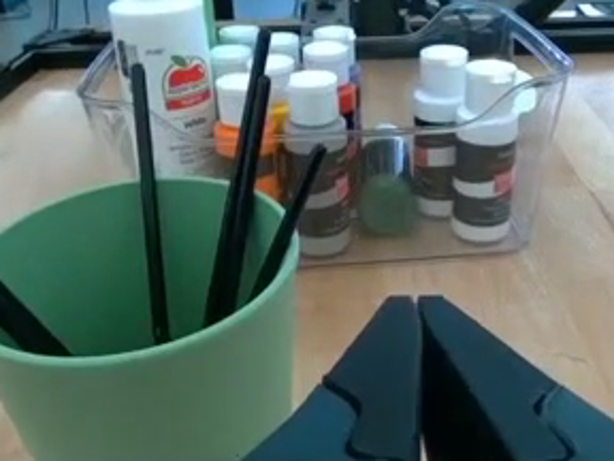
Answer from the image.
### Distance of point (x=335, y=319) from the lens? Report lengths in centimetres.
36 centimetres

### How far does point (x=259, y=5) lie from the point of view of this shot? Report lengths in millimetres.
1166 millimetres

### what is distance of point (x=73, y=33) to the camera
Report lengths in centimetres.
79 centimetres

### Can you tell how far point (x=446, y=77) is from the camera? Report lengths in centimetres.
37 centimetres

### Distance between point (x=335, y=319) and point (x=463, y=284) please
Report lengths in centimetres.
7 centimetres

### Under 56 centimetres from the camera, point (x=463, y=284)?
yes

